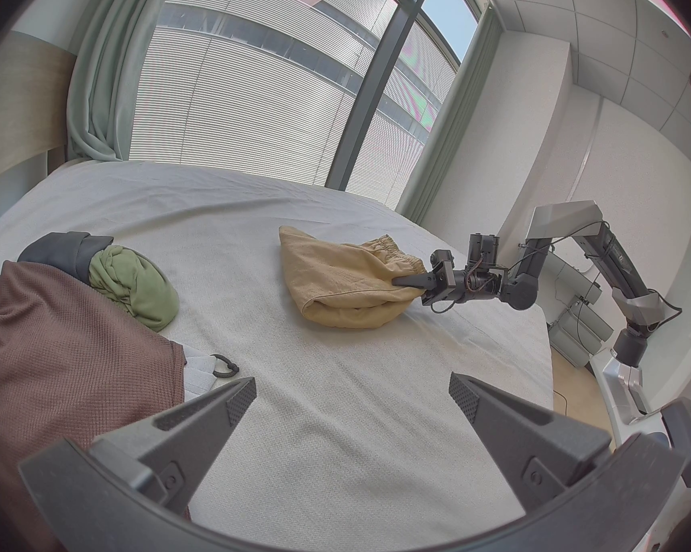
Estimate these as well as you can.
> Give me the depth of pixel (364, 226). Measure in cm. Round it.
78 cm
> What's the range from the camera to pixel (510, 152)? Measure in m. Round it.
1.43 m
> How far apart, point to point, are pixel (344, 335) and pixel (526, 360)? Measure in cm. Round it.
46 cm
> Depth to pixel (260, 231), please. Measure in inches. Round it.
17 in
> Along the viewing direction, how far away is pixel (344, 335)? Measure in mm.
278 mm
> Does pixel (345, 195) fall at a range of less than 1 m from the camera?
No
